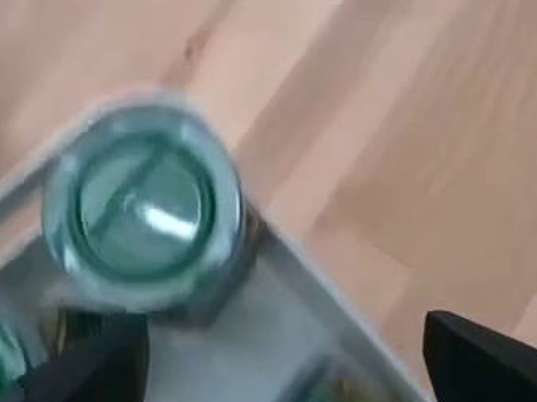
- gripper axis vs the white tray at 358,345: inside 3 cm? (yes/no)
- No
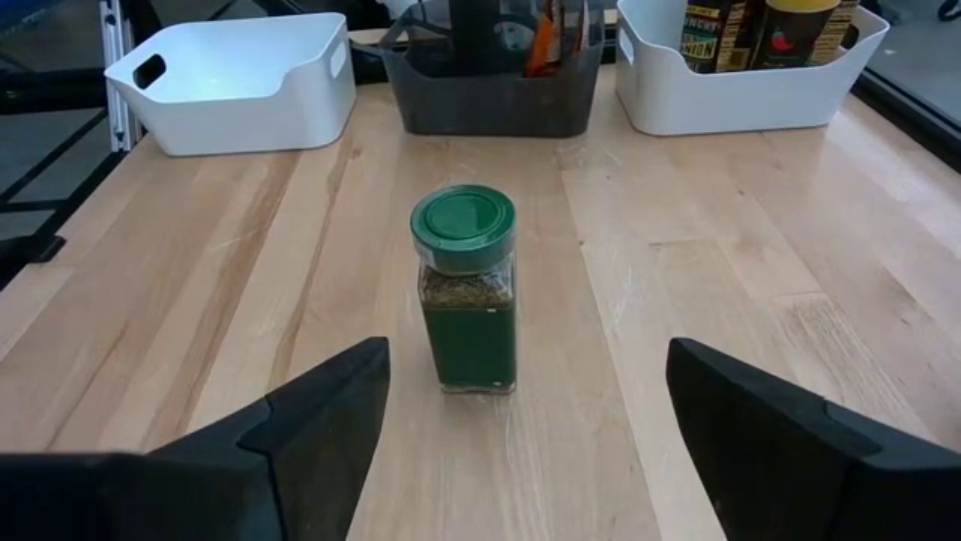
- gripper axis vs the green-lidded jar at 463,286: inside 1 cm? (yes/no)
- No
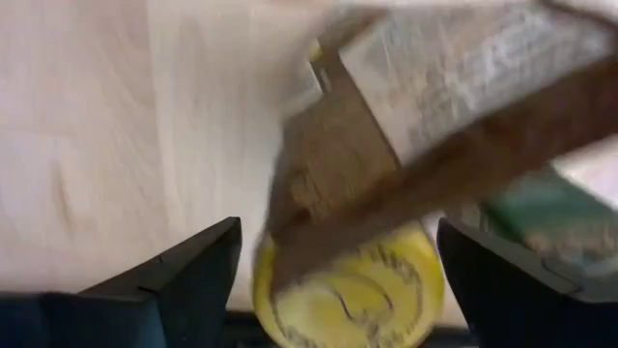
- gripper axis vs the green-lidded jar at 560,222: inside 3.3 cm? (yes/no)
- No
